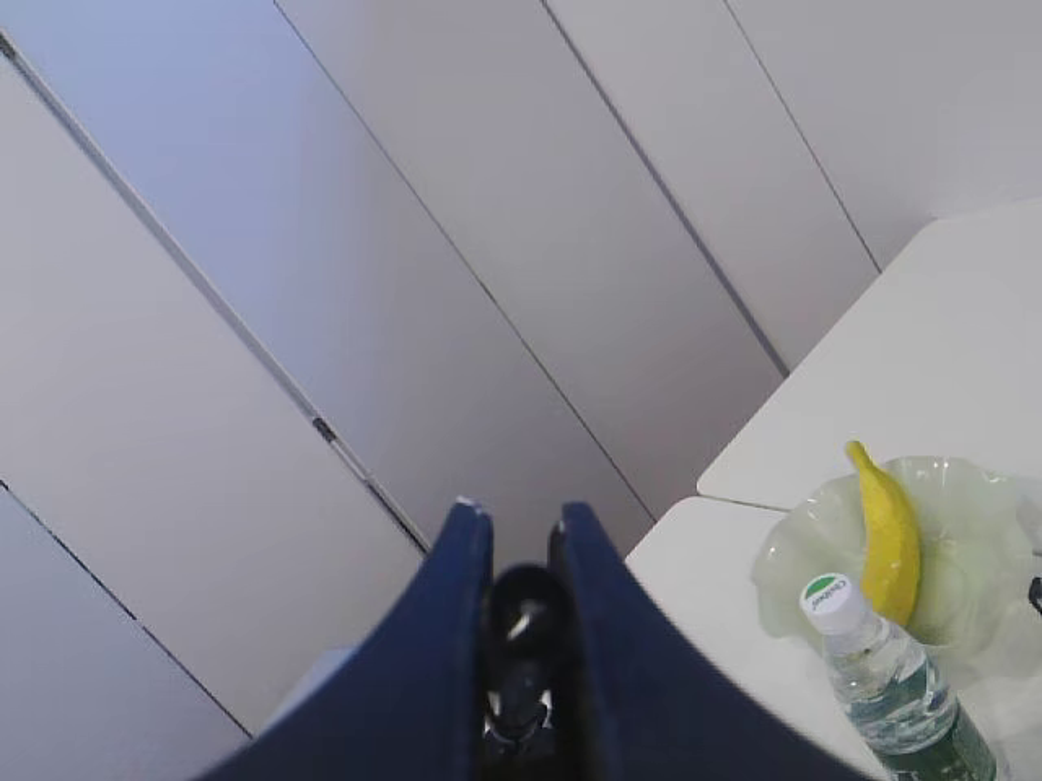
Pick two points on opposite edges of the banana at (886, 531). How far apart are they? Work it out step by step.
Actual span ≈ 4.2 cm
Edges: (867, 534), (919, 528)
Apparent span = √((919 − 867)² + (534 − 528)²) = 52 px
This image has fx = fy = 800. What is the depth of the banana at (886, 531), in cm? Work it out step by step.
Depth = focal length × actual span ÷ apparent span = 800 × 4.2 ÷ 52 = 64.6 cm
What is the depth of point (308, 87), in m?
1.34
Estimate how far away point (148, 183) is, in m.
1.22
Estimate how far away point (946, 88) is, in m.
1.07
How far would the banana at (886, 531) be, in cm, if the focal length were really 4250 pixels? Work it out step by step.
Depth = focal length × actual span ÷ apparent span = 4250 × 4.2 ÷ 52 = 343.3 cm
